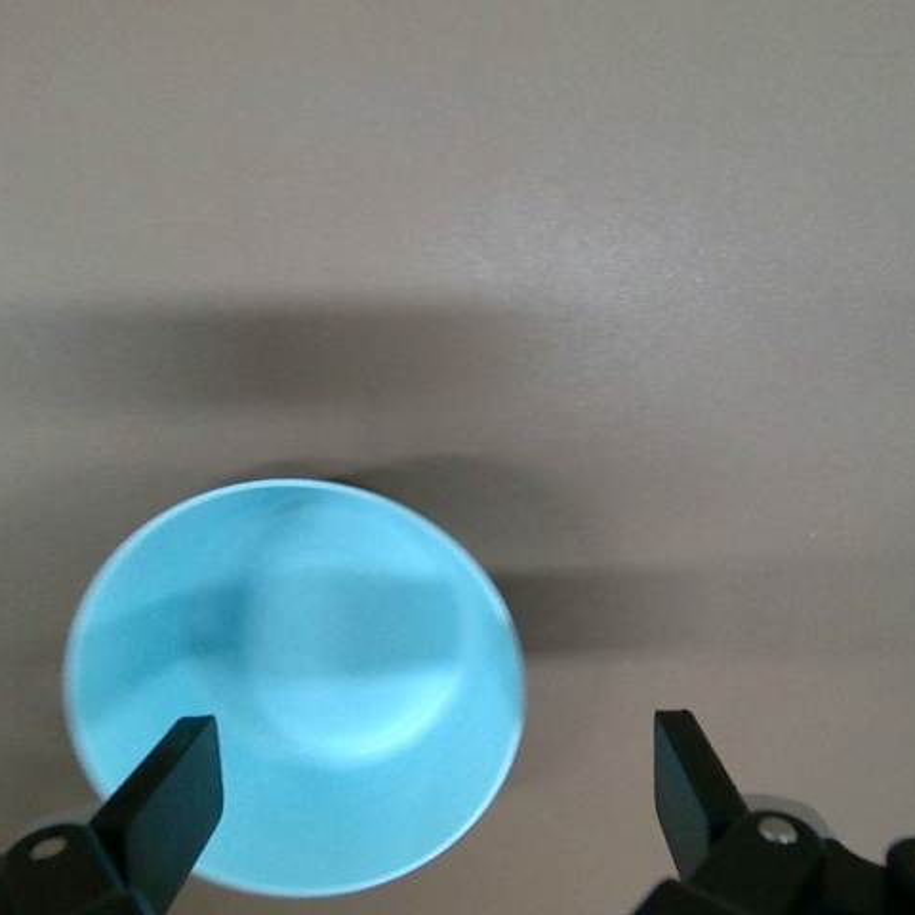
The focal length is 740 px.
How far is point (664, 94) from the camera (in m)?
0.21
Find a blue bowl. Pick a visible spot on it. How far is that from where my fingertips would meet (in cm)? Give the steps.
Where the fingertips would meet: at (438, 729), depth ≈ 16.4 cm
Blue bowl: at (302, 610), depth ≈ 23.6 cm
Ahead = object depth - fingertip depth = 23.6 - 16.4 = 7.2 cm
Right of the fingertips ≈ -4.8 cm
Down from the fingertips ≈ -1.2 cm
Straight-line distance = √(ahead² + right² + down²) = √(7.2² + (-4.8)² + (-1.2)²) = 8.7 cm
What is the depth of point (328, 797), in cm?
23.0
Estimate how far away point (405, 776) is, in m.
0.23
